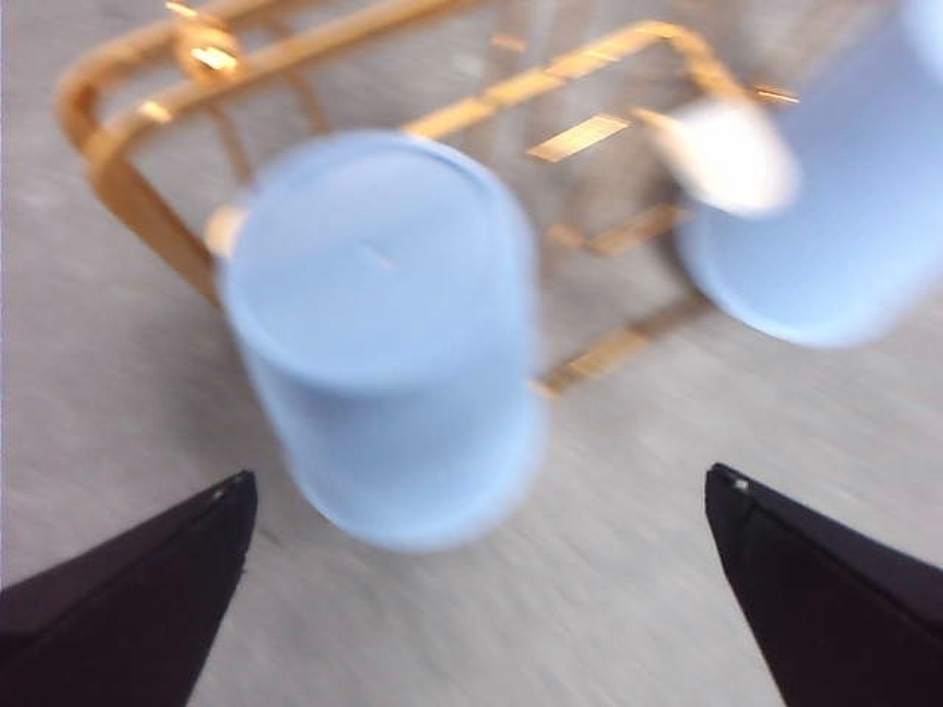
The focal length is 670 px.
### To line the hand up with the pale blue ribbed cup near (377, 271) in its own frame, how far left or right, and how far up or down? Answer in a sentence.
Aligning the claw with the pale blue ribbed cup near (377, 271) in the gripper frame takes 20 millimeters left and 41 millimeters up.

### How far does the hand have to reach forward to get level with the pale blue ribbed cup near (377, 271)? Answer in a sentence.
Projected onto the approach axis, the distance from the fingertips to the pale blue ribbed cup near (377, 271) comes to 12 millimeters.

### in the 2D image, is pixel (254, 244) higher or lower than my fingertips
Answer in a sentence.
Pixel (254, 244) is higher in the 2D image.

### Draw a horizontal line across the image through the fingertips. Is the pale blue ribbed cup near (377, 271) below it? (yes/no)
No.

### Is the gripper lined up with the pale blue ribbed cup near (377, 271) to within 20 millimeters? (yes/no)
no

